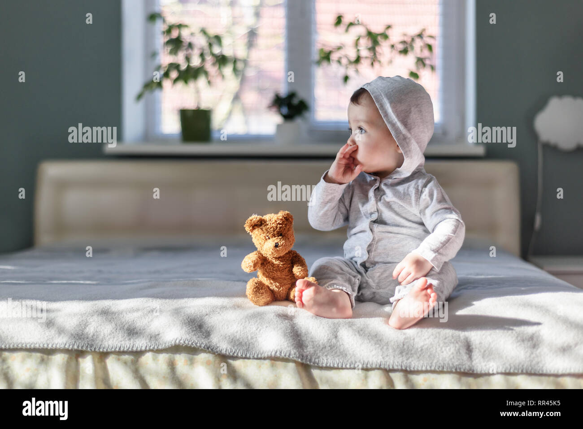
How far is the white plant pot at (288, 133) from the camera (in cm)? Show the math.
Edges: (274, 134), (306, 134)
Actual size ≈ 14.0 cm
Size in the image = 306 − 274 = 32 px
Focal length ≈ 500 px
Distance = focal length × actual size ÷ size in the image = 500 × 14.0 ÷ 32 = 218.8 cm
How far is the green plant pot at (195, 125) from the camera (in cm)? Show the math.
Edges: (195, 108), (195, 142)
Actual size ≈ 14.9 cm
Size in the image = 142 − 108 = 34 px
Distance = focal length × actual size ÷ size in the image = 500 × 14.9 ÷ 34 = 219.1 cm
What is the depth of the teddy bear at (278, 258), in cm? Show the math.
Edges: (281, 210), (281, 300)
Actual size ≈ 19.5 cm
Size in the image = 300 − 210 = 90 px
Distance = focal length × actual size ÷ size in the image = 500 × 19.5 ÷ 90 = 108.3 cm
